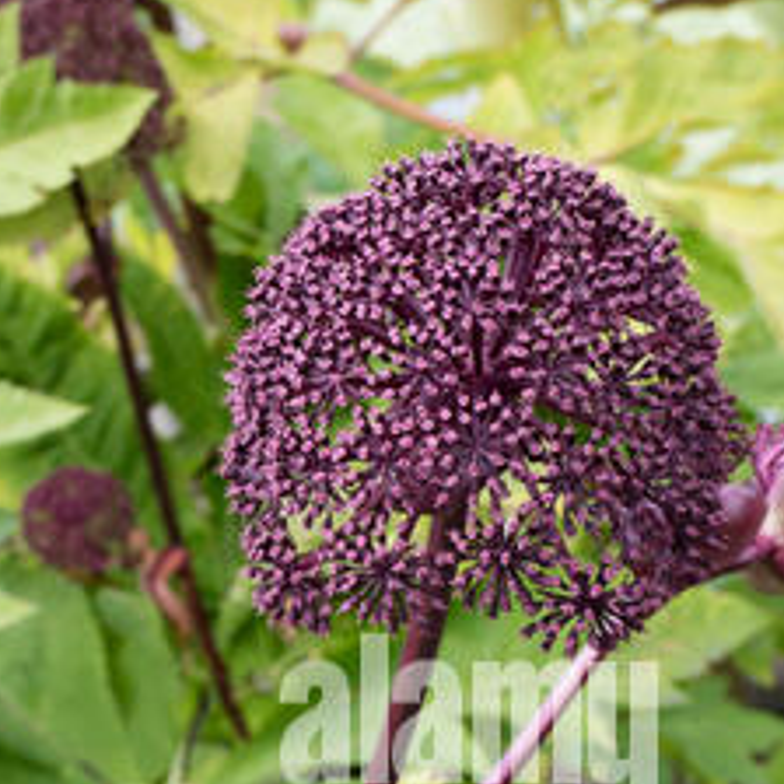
Relative to the camera, the spot at (568, 215) sits at a depth of 0.657 meters.
Along the camera's viewing axis, the dark purple floret at (477, 404) is 0.643 meters out.
Going straight from the dark purple floret at (477, 404) to the thick purple stem at (502, 771) covers 0.107 meters.
The camera sees the thick purple stem at (502, 771) at a depth of 0.706 meters.
From the spot at (568, 215) to the spot at (253, 491) it is 0.103 meters.
